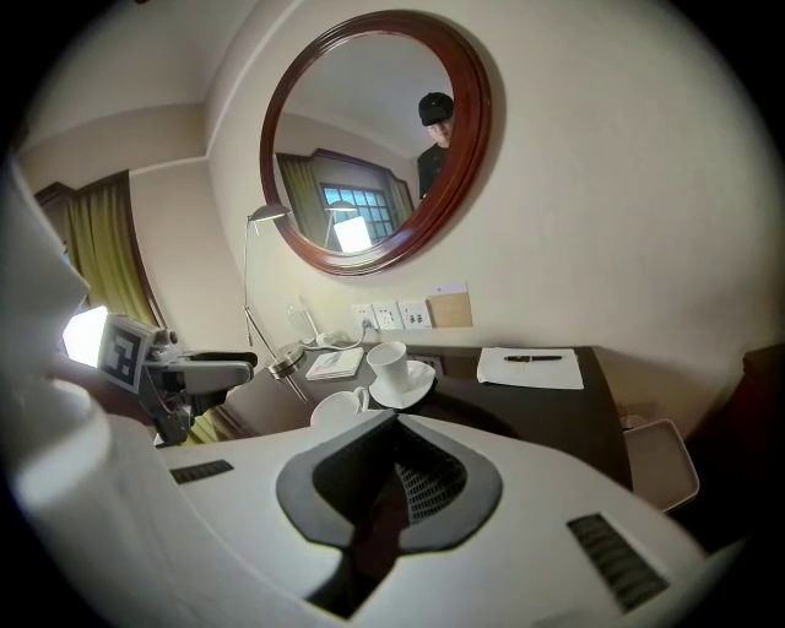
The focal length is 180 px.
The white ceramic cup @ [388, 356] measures 7 centimeters across.
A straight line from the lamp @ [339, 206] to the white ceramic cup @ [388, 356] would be 42 centimeters long.
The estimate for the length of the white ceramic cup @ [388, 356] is 10 centimeters.
